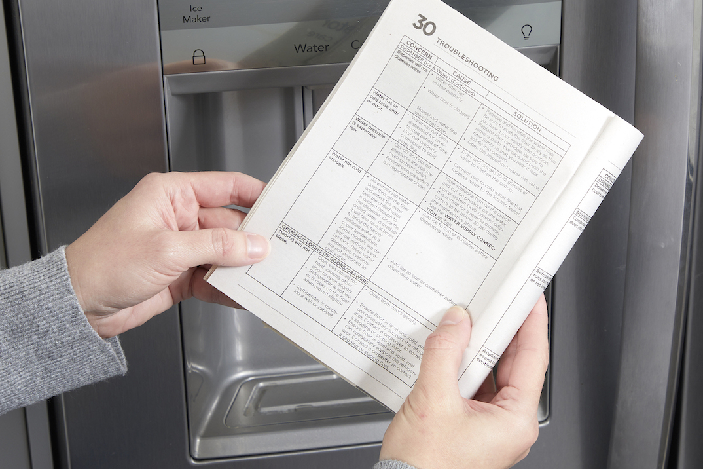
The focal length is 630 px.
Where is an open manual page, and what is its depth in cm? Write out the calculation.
Position in the image: (425, 199)
Edge pixels: (300, 346), (539, 67)
Size in pixels = sqrt((539 - 300)**2 + (346 - 67)**2) = 367 px
Real size ~ 20.7 cm
Depth = focal length * real size / size in pixels = 630 * 20.7 / 367 = 35.5 cm
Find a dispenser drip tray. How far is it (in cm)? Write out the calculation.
Position in the image: (298, 401)
Edge pixels: (232, 404), (381, 405)
Size in pixels = sqrt((381 - 232)**2 + (405 - 404)**2) = 149 px
Real size ~ 11.4 cm
Depth = focal length * real size / size in pixels = 630 * 11.4 / 149 = 48.2 cm
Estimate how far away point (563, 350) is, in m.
0.425
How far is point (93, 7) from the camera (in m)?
0.373
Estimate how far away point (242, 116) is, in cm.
45.8
